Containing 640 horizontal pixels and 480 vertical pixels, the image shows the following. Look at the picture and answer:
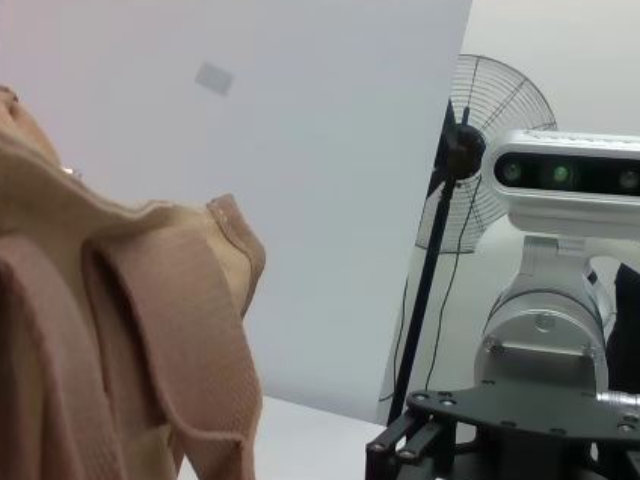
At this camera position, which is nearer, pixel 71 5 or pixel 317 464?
pixel 317 464

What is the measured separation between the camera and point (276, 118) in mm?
812

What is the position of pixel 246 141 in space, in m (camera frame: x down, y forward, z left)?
(-0.087, 0.816, 0.064)

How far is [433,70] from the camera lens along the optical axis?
0.80 m

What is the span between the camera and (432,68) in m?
0.80

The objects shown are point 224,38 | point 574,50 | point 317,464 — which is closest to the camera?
point 317,464

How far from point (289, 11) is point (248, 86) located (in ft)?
0.24

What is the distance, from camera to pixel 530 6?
2316 millimetres

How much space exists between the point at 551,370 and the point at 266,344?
0.44 metres

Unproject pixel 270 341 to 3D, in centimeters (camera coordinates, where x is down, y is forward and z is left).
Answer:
(9.3, 83.2, 4.5)

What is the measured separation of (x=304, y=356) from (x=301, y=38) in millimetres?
282

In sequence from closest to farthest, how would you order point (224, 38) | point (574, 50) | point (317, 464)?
1. point (317, 464)
2. point (224, 38)
3. point (574, 50)

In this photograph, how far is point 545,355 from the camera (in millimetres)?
423

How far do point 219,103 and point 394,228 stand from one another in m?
0.19

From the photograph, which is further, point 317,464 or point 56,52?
point 56,52

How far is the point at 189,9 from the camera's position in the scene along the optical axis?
2.653 ft

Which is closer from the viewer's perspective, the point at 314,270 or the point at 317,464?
the point at 317,464

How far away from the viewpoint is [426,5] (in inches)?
31.21

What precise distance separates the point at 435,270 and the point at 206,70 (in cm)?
181.3

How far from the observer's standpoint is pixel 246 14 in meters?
0.80

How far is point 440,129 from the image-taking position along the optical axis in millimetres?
811

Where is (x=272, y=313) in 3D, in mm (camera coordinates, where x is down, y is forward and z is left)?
(66, 829, 43)

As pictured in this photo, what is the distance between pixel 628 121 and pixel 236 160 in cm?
177.3
